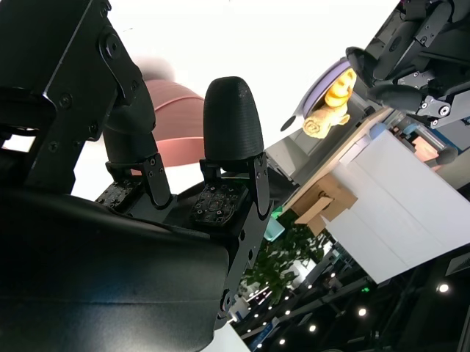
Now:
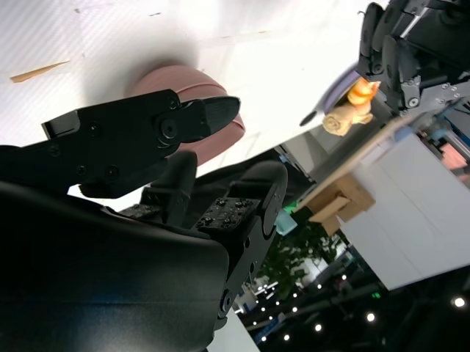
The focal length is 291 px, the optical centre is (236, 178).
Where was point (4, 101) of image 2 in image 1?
out of view
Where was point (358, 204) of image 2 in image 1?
[340, 202]
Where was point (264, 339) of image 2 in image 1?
[259, 345]
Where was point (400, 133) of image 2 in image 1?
[375, 130]
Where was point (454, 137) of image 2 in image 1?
[425, 130]
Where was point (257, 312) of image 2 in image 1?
[250, 319]
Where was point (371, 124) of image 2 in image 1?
[348, 124]
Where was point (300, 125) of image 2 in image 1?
[281, 130]
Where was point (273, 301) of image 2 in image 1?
[265, 306]
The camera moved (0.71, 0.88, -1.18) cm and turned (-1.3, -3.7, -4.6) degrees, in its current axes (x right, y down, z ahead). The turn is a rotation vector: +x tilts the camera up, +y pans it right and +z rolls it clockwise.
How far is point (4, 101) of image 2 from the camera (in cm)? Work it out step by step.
Match in image 1: out of view, so can't triangulate
Depth ≈ 23.2 cm
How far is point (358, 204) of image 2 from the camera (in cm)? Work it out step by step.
Match in image 1: (340, 202)
Lens distortion: small
Without the rotation = (340, 202) rotated by (1.3, 3.7, 4.6) degrees = (359, 205)
Shift in x = 359 - 358 = 1 px, too small to triangulate
Depth ≈ 219.6 cm
